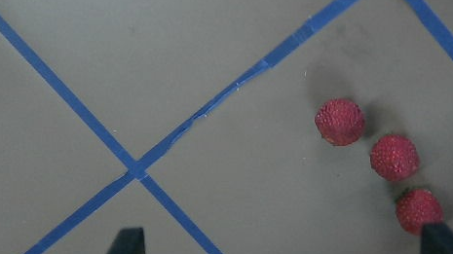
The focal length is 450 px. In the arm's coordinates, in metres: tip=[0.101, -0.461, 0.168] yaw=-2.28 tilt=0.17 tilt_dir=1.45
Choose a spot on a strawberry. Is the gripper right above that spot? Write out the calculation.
Strawberry: at (340, 123)
Going straight down, the gripper lands at: (297, 107)
Offset right in the picture ≈ 0.028 m
Offset up in the picture ≈ -0.002 m
Picture right, in the arm's axes = (cos(yaw), sin(yaw)) = (cos(-2.28), sin(-2.28)) = (-0.651, -0.759)
Picture up, in the arm's axes = (-sin(yaw), cos(yaw)) = (0.759, -0.651)
Move = offset right × picture right + offset up × picture up = 0.028 × (-0.651, -0.759) + (-0.002) × (0.759, -0.651) = (-0.020, -0.020) m
Goal = tip + move = (0.101, -0.461) + (-0.020, -0.020) = (0.081, -0.481) m
Length of the move = √((-0.020)² + (-0.020)²) = 0.028 m
Lined up (within 0.02 m)? 0.028 ≥ 0.02, so no
